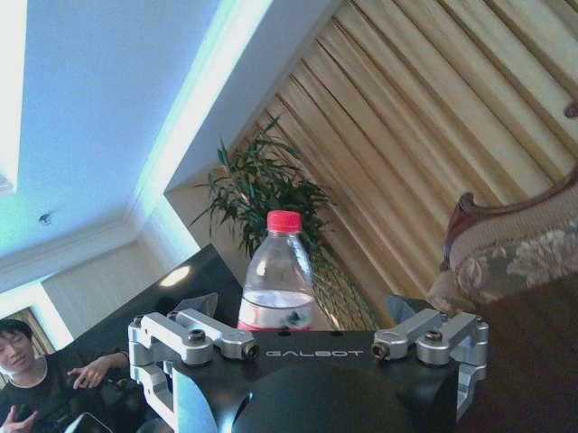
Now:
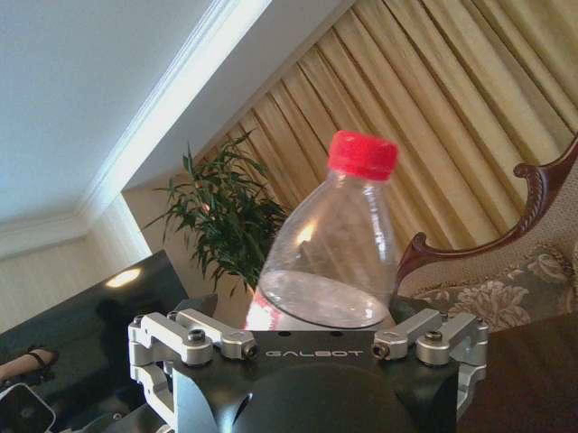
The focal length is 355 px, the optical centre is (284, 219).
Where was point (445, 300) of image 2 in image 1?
[502, 257]
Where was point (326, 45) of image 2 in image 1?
[343, 14]
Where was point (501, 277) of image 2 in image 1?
[562, 226]
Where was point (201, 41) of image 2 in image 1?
[220, 34]
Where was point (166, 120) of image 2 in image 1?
[196, 117]
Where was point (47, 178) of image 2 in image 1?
[96, 189]
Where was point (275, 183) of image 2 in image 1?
[310, 164]
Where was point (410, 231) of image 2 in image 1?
[453, 192]
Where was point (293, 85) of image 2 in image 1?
[314, 62]
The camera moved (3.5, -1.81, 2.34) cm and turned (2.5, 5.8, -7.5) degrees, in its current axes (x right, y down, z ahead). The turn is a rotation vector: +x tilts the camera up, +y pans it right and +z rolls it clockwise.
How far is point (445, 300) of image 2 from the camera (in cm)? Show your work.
In image 1: (502, 257)
Lens distortion: small
With the camera's turn undone = (502, 257) rotated by (-2.5, -5.8, 7.5) degrees = (449, 295)
Shift in y = 295 - 300 = -5 px, too small to triangulate
Estimated depth ≈ 156.7 cm
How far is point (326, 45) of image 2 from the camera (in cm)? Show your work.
In image 1: (343, 14)
Lens distortion: small
With the camera's turn undone = (343, 14) rotated by (-2.5, -5.8, 7.5) degrees = (330, 44)
Shift in x = 330 - 326 = 4 px, too small to triangulate
Estimated depth ≈ 245.3 cm
